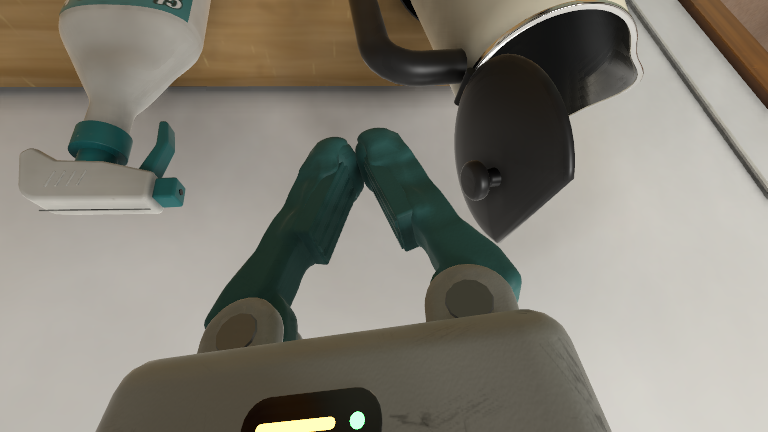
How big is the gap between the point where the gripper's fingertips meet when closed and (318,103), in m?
0.39

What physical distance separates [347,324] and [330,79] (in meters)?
0.34

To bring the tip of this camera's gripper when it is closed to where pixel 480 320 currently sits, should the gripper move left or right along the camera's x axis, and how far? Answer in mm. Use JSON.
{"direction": "right", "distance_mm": 23}

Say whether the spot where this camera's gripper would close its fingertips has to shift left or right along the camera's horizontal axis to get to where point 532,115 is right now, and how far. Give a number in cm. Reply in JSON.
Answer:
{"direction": "right", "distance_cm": 8.3}

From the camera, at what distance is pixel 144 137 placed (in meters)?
0.42

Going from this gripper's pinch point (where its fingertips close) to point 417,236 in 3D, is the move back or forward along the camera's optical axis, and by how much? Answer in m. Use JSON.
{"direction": "back", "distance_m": 0.030}

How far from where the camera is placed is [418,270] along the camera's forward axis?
0.38 meters

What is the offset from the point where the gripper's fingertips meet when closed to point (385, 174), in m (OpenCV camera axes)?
(0.009, 0.009, -0.023)

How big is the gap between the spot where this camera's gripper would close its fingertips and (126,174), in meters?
0.19

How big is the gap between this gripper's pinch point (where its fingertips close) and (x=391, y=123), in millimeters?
373

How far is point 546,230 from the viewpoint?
16.71 inches

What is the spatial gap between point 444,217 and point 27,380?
1.388ft

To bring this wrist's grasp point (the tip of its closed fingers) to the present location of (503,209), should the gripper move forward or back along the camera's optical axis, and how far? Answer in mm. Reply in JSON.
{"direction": "forward", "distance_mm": 83}

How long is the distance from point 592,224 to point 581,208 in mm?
25

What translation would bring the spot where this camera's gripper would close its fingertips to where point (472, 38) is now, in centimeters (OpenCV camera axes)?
(6.9, -9.9, 10.4)

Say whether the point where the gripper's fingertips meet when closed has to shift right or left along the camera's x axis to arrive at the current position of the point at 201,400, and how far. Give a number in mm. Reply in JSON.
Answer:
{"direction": "left", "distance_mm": 18}

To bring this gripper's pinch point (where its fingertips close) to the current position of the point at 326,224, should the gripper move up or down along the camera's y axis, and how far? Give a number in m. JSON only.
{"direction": "down", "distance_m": 0.024}

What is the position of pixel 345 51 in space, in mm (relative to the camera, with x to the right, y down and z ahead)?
(-51, -218, 437)

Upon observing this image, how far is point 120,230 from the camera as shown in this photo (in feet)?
1.20

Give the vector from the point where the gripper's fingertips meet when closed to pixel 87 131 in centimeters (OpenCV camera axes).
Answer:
(-19.2, -3.5, 10.2)
